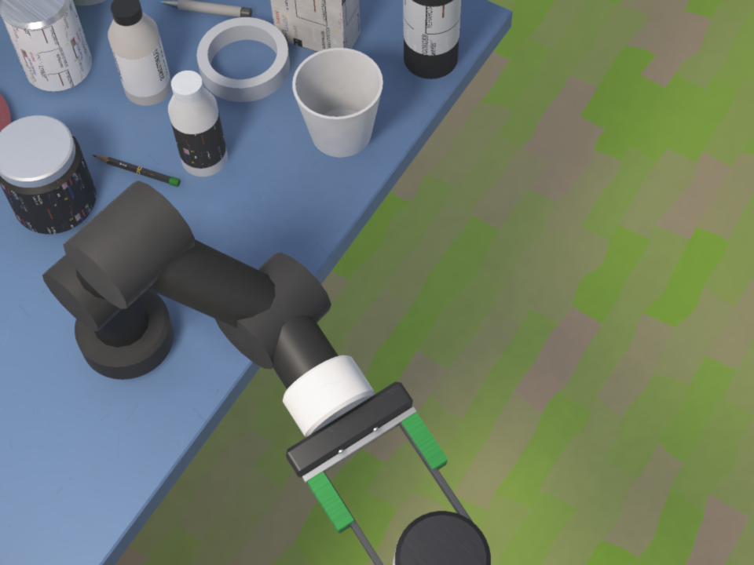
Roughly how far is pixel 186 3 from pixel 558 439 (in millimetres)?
883

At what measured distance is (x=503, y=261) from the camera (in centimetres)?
206.6

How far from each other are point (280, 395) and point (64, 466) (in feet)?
2.640

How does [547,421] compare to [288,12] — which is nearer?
[288,12]

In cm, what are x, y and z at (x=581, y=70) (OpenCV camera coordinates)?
(36.6, -38.0, 226.0)

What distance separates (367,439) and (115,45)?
0.517 metres

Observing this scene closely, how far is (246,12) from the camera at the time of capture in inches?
55.78

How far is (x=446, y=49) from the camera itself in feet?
4.398

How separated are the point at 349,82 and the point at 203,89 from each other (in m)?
0.168

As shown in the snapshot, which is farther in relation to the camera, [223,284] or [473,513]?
[473,513]

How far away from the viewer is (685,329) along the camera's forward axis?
1.998 meters

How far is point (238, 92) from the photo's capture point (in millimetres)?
1354

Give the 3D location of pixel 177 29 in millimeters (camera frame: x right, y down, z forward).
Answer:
(-224, -285, 1420)

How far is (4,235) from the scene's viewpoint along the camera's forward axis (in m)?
1.289

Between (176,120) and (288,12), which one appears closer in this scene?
(176,120)

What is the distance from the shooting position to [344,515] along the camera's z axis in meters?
1.019

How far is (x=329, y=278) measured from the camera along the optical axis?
6.748 ft

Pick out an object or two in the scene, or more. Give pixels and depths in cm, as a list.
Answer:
- jar [45,175]: 120.6 cm
- bottle [138,53]: 129.5 cm
